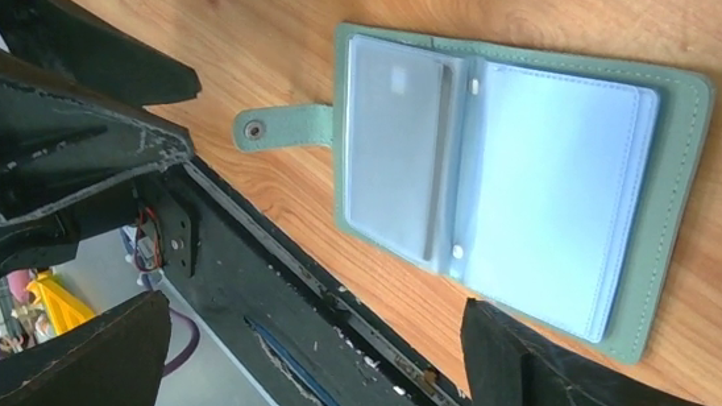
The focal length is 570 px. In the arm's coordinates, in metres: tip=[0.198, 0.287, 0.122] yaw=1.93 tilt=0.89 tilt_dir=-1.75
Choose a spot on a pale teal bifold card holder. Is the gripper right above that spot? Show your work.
Pale teal bifold card holder: at (517, 152)
Where the gripper would land: (520, 201)
Error right in the picture ≈ -0.005 m
Error up in the picture ≈ 0.019 m
Picture right, in the arm's axes = (cos(yaw), sin(yaw)) = (cos(1.93), sin(1.93)) = (-0.352, 0.936)
Picture up, in the arm's axes = (-sin(yaw), cos(yaw)) = (-0.936, -0.352)
Move = error right · picture right + error up · picture up = -0.005 · (-0.352, 0.936) + 0.019 · (-0.936, -0.352) = (-0.016, -0.011) m
Target = tip + move = (0.198, 0.287) + (-0.016, -0.011) = (0.182, 0.276) m
Distance to move = √((-0.016)² + (-0.011)²) = 0.019 m
Lined up (within 0.02 m)? 0.019 < 0.02, so yes
